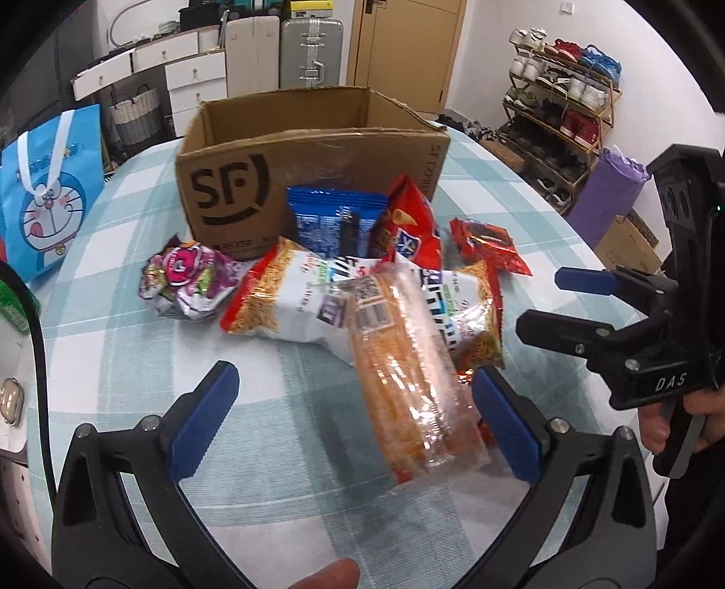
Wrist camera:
What distance is the purple pack at (x=190, y=281) from the camera at (m)?
Answer: approximately 0.153 m
If I'm looking through this camera, how far away is the spot at (x=290, y=299) (m)?
Answer: approximately 0.152 m
Estimate the distance from the camera to the open SF cardboard box at (x=272, y=181). (Unit: m)
Answer: approximately 0.173 m
Of point (x=522, y=103) and the red cookie pack at (x=490, y=245), is the latter farther from the camera?
Answer: no
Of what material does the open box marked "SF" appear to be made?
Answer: The box appears to be made of brown cardboard.
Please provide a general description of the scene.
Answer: Several brightly coloured packages and a large open box are on a table covered with a pale blue and white checked cloth. A hand on the right holds a black gripper with blue padding, and another such gripper extends in from the bottom of the view. A shoe rack, a door, suitcases and white drawers are visible in the background.
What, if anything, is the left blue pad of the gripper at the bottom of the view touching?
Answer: Nothing.
